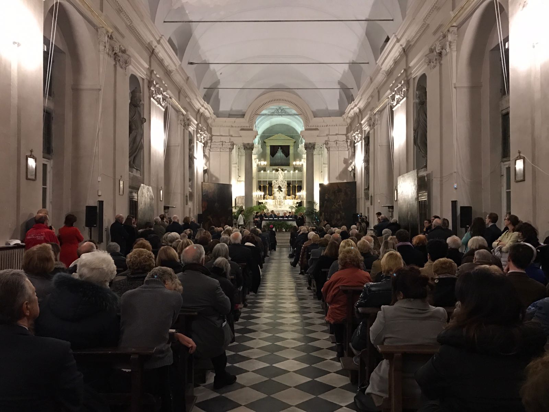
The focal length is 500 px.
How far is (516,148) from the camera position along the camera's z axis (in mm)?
8008

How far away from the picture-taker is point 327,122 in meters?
28.1

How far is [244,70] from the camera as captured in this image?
83.3 feet

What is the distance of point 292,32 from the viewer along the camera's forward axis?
21172mm

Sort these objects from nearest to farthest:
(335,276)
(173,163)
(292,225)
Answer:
(335,276) < (173,163) < (292,225)

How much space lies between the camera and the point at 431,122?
12.5 meters

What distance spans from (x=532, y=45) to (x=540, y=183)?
205cm

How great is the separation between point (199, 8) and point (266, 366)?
49.4 ft

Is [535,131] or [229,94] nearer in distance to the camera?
[535,131]

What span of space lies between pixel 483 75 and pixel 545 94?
4028mm

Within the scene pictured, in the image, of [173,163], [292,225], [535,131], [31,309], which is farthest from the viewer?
[292,225]

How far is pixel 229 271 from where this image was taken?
240 inches

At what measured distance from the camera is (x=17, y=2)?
7.22 meters

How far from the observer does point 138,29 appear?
1343 centimetres

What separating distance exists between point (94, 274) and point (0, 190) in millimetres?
4634

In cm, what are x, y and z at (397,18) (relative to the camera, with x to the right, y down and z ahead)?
(384, -584, 1548)

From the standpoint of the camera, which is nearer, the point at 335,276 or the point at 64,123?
the point at 335,276

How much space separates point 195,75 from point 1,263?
17.4 m

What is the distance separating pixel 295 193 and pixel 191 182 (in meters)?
17.5

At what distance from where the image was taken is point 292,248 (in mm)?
18547

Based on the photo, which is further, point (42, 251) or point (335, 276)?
point (335, 276)

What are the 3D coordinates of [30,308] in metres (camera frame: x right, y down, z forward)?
(-1.11, 0.46, 2.25)

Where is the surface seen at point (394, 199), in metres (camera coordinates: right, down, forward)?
(4.02, -0.22, 16.61)
